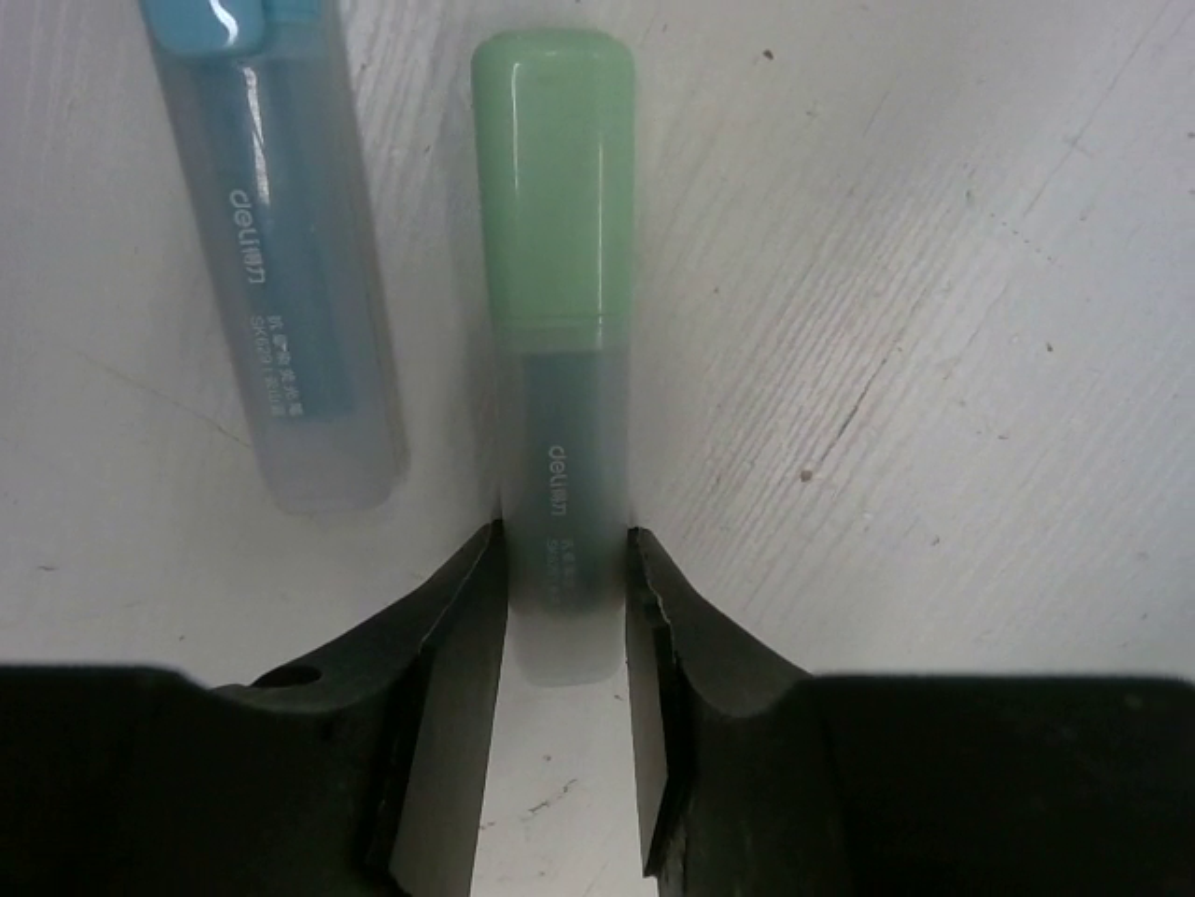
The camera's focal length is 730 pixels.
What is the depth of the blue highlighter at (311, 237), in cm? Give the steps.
Real size ≈ 2.6 cm
Opposite edges: (208, 265), (371, 222)
Size in the image = √((371 − 208)² + (265 − 222)²) = 169 px
Depth = focal length × real size ÷ size in the image = 730 × 2.6 ÷ 169 = 11.2 cm
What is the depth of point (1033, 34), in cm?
11.7
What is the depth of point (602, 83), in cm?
10.6
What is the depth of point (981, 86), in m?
0.120
